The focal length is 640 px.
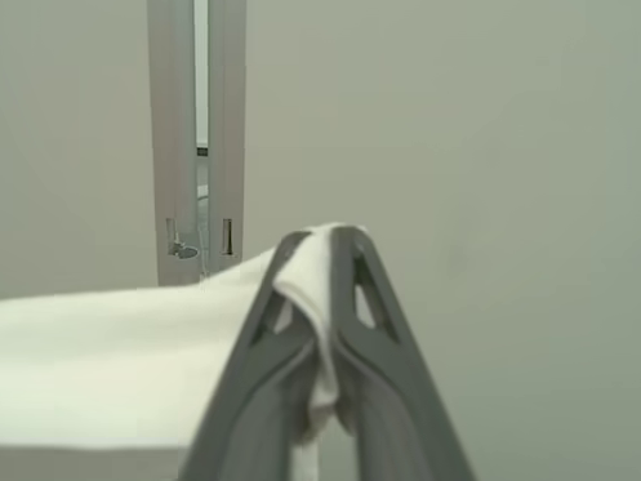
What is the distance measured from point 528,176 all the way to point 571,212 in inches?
2.16

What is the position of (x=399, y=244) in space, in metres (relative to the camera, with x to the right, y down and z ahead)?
(0.073, 0.003, 0.598)

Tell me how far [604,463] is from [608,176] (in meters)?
0.31

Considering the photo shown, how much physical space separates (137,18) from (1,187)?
0.666 feet

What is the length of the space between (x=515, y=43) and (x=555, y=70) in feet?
0.14

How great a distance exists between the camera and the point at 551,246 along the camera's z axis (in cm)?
59.9

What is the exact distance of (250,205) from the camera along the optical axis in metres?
0.59

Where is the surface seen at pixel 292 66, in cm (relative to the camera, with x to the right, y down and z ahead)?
(-2.4, -15.0, 54.0)

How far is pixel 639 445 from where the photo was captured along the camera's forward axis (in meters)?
0.67

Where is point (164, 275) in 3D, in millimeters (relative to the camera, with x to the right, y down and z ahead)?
(-149, 33, 608)

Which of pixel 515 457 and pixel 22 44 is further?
pixel 515 457

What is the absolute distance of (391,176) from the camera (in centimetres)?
57.5

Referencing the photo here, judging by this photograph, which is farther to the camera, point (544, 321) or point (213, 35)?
point (544, 321)

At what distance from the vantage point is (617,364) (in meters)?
0.64

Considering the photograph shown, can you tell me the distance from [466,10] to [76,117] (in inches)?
13.81

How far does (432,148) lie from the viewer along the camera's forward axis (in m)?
0.57

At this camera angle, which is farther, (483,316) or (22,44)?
(483,316)

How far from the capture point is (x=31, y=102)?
21.61 inches

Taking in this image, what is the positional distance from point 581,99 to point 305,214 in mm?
262

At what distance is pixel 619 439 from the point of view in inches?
26.40

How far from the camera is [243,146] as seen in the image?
0.57 metres
